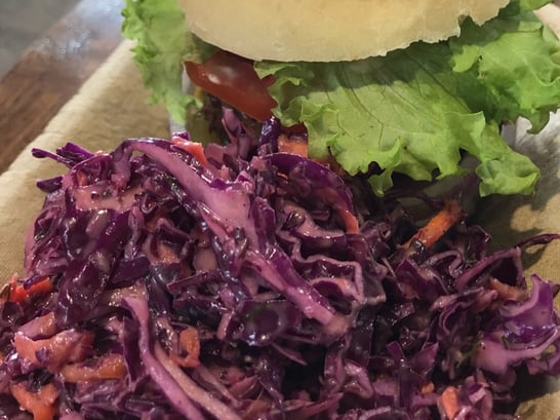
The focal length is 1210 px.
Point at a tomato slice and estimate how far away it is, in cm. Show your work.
Pixel: (234, 83)
Edges: (186, 61), (273, 106)
Size in pixels = √((273 - 186)² + (106 - 61)²) = 98 px
Real size ≈ 3.0 cm
Distance from the camera = focal length · real size / size in pixels = 1210 · 3.0 / 98 = 37.0 cm
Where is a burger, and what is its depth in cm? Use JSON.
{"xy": [361, 23], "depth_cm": 34.3}
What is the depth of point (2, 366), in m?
0.306
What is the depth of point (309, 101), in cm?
34.4
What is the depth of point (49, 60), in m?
0.442
